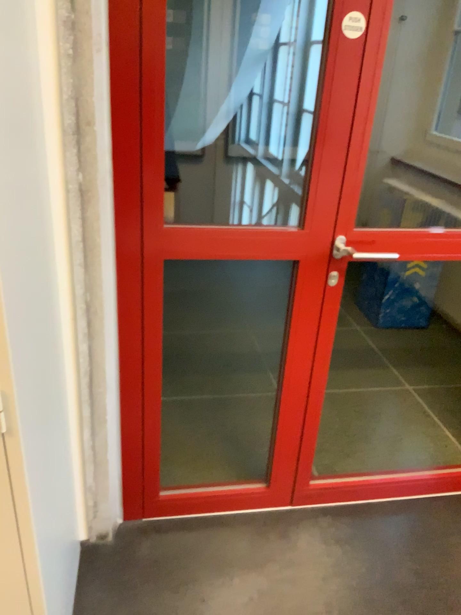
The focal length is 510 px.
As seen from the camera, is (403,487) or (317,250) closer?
(317,250)

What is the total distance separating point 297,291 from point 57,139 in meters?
0.81

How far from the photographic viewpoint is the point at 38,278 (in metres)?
1.06

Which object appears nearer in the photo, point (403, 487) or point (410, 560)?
point (410, 560)

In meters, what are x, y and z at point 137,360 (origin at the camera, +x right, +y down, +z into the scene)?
(-0.29, 0.19, 1.60)

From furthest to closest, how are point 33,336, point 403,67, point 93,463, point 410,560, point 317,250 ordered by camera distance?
point 403,67, point 410,560, point 93,463, point 317,250, point 33,336

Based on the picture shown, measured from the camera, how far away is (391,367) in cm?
296

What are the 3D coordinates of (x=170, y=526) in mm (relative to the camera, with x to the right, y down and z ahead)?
(-210, 800, 1825)

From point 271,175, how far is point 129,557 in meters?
3.21

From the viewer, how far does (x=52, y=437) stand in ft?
3.89

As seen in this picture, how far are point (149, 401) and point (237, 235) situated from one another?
0.64 meters

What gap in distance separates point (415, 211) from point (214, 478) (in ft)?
6.66

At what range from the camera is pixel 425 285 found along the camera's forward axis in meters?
3.38

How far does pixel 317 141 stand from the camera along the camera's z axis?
4.58ft

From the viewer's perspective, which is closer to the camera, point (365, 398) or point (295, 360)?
point (295, 360)

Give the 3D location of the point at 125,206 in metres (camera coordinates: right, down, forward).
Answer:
(-0.28, -0.25, 1.37)

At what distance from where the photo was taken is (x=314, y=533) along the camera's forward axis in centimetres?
184

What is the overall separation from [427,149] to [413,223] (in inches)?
33.7

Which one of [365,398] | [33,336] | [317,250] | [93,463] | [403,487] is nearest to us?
[33,336]

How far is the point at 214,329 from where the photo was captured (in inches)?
127

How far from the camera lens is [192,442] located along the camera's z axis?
2.27 m

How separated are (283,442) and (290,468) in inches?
4.8

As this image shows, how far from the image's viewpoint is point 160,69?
125 cm
